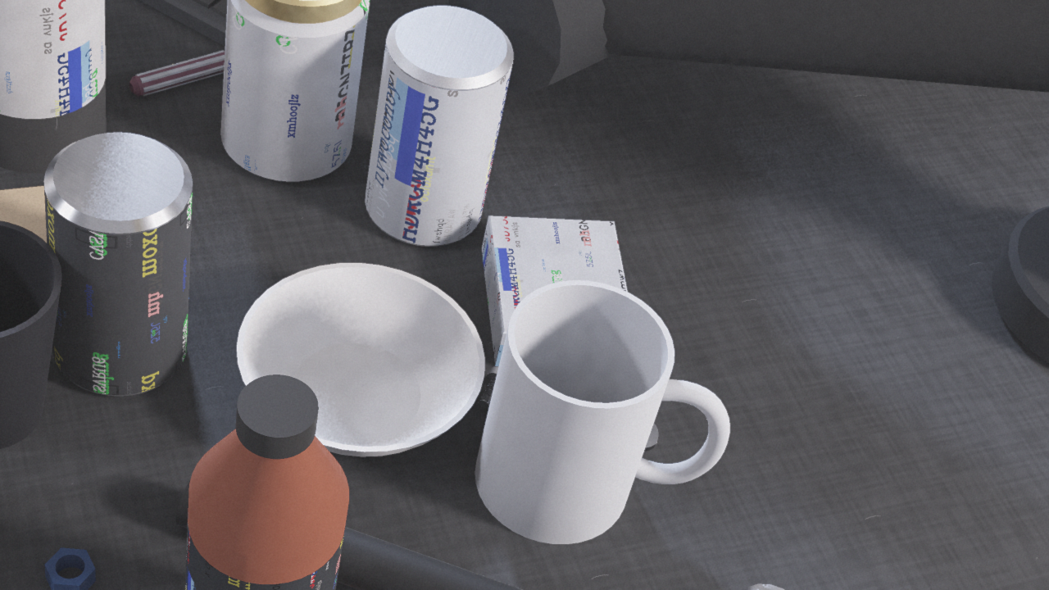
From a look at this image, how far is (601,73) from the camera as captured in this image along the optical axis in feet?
3.58

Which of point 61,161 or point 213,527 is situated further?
point 61,161

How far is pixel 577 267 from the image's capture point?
36.67 inches

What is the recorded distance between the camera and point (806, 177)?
1.05 meters

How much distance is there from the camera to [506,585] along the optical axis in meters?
0.79

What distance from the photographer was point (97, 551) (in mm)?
795

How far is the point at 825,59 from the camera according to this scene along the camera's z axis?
900mm

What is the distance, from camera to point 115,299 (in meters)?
0.80

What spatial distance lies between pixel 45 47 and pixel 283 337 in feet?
0.63

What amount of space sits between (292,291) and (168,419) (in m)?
0.09

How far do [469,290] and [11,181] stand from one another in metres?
0.26

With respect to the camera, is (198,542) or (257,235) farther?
(257,235)

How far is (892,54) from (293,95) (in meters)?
0.31

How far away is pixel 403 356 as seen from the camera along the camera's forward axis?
0.90m

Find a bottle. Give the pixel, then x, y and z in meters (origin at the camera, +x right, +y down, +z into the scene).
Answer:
(267, 498), at (-0.097, 0.077, 0.653)

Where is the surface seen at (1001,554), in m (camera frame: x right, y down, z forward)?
(0.242, 0.131, 0.881)

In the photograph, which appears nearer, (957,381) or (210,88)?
(957,381)

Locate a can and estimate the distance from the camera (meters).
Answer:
[437,124], 0.892 meters

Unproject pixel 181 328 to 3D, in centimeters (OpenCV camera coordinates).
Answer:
(-16.8, 1.6, 84.9)
